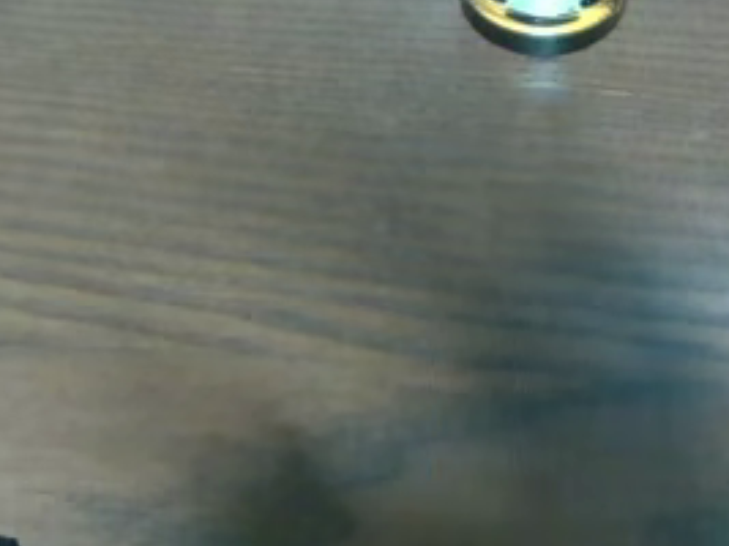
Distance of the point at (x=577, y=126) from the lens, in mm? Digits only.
221
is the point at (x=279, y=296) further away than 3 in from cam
yes
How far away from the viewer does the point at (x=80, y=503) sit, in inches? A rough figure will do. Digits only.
8
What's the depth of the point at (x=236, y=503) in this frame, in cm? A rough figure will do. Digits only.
19
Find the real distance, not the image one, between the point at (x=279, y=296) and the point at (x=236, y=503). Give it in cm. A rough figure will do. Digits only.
5
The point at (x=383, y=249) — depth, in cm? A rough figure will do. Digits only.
21
